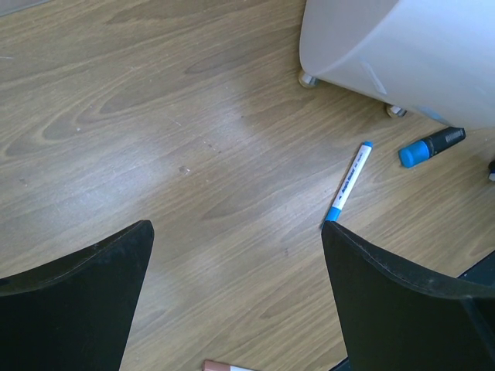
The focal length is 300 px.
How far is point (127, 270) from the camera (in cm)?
11.9
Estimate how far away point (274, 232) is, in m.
0.353
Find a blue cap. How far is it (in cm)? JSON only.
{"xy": [414, 154], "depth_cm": 38.1}
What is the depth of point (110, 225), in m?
0.307
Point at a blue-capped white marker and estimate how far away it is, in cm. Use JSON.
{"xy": [365, 150], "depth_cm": 37.0}
